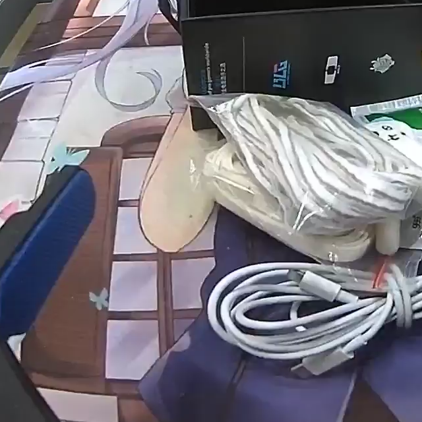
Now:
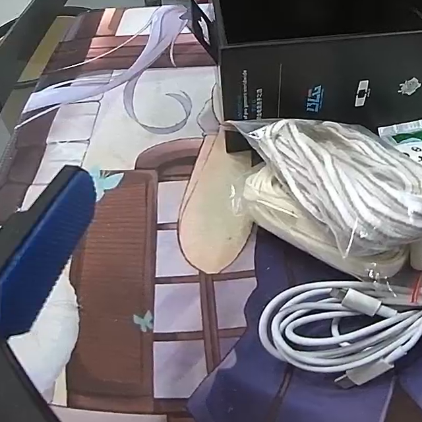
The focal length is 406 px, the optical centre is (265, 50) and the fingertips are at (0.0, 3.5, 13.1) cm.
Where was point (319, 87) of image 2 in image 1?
[285, 62]
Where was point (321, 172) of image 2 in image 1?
[277, 146]
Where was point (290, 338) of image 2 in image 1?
[241, 321]
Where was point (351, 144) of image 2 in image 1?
[315, 120]
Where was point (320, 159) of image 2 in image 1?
[278, 132]
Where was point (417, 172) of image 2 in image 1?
[383, 150]
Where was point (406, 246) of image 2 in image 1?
[371, 229]
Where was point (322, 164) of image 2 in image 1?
[278, 138]
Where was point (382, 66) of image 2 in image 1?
[353, 42]
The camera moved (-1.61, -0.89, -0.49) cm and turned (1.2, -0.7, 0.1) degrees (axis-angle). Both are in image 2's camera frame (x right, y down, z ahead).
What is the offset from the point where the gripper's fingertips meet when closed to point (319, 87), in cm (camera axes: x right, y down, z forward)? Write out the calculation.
In image 1: (285, 62)
Lens distortion: small
Without the rotation = (285, 62) rotated by (-1.2, 0.7, -0.1) degrees = (290, 70)
Parallax in x = 290 - 319 = -29 px
Pixels from centre = 290 - 265 = 25 px
Depth = (focal length * move right - pixels from centre * move ahead) / parallax = (406 * (-1.61) - 25 * (-0.49)) / (-29) = (-653.66 - (-12.25)) / (-29) = -641.41 / (-29) = 22.1 cm
Right of the camera = (x - centre x) * depth / focal length = (319 - 265) * 22.1 / 406 = 2.9 cm
Down from the camera = (y - centre y) * depth / focal length = (87 - 50) * 22.1 / 406 = 2.0 cm
From the fingertips = (right, down, depth) - fingertips = (2.9, 2.0, 22.1) - (0.0, 3.5, 13.1) = (2.9, -1.5, 9.0) cm
Between the fingers? no
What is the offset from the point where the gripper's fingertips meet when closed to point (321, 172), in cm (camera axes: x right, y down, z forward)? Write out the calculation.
In image 1: (277, 146)
Lens distortion: small
Without the rotation = (277, 146) rotated by (-1.2, 0.7, -0.1) degrees = (282, 155)
Parallax in x = 282 - 321 = -39 px
Pixels from centre = 282 - 265 = 17 px
Depth = (focal length * move right - pixels from centre * move ahead) / parallax = (406 * (-1.61) - 17 * (-0.49)) / (-39) = (-653.66 - (-8.33)) / (-39) = -645.33 / (-39) = 16.5 cm
Right of the camera ~ 2.4 cm
Down from the camera ~ 5.2 cm
From the fingertips = (right, down, depth) - fingertips = (2.4, 5.2, 16.5) - (0.0, 3.5, 13.1) = (2.4, 1.7, 3.4) cm
Between the fingers? no
